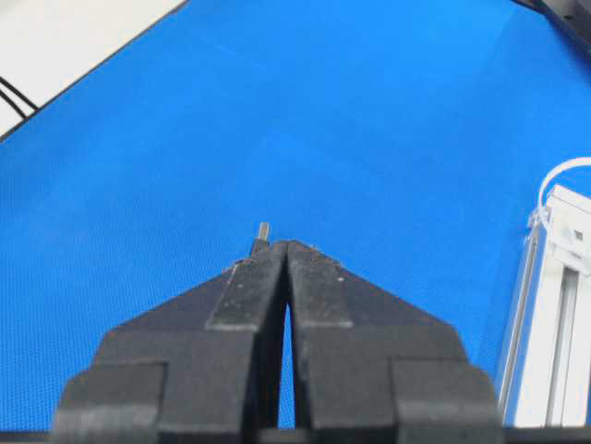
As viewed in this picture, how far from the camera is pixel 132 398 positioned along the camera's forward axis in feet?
0.26

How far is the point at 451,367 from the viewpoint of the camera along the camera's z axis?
0.265 ft

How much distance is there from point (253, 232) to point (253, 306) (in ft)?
0.62

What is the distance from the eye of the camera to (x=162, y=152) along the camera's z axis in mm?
317

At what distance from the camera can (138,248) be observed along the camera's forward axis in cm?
27.6

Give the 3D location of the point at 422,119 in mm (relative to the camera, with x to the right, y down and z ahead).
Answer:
(82, -69, 376)

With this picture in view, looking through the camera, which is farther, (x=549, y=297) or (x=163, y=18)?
(x=163, y=18)

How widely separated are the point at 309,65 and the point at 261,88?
44 millimetres

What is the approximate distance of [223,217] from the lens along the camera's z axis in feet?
0.97

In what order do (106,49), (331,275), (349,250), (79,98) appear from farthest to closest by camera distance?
(106,49), (79,98), (349,250), (331,275)

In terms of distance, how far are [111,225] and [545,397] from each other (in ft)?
0.67

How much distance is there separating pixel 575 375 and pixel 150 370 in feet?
0.72

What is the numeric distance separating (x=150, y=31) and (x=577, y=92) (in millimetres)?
302

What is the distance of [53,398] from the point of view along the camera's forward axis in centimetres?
22.6

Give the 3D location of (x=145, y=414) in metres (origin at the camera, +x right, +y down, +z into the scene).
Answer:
(-0.019, 0.024, 0.078)

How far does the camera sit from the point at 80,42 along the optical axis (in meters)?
0.36

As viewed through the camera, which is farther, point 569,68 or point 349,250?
point 569,68

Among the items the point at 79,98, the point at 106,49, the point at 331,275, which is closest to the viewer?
the point at 331,275

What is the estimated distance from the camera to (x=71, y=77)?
34.3 centimetres

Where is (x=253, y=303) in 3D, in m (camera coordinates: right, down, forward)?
(-0.007, 0.013, 0.108)

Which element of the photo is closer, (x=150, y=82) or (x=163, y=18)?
(x=150, y=82)

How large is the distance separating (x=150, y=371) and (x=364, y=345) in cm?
3.1

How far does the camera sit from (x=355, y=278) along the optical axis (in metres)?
0.12
